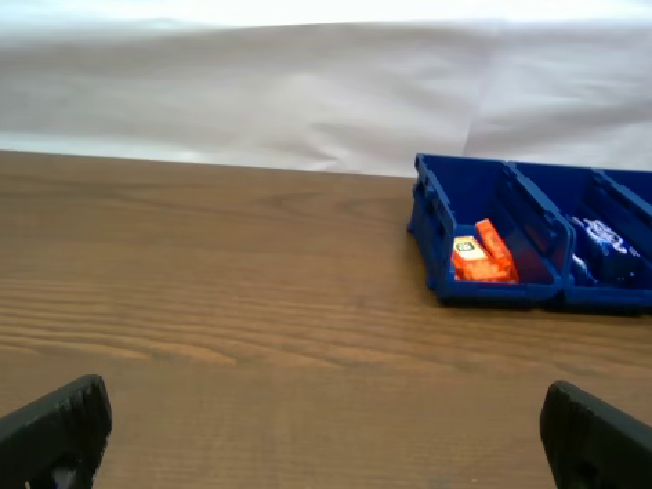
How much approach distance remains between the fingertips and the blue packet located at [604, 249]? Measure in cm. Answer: approximately 30.4 cm
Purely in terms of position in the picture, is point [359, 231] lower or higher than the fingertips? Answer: higher
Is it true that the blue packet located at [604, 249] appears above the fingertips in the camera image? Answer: yes
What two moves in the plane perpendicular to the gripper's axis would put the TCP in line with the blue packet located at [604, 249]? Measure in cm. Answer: right: 24.3 cm, down: 11.3 cm
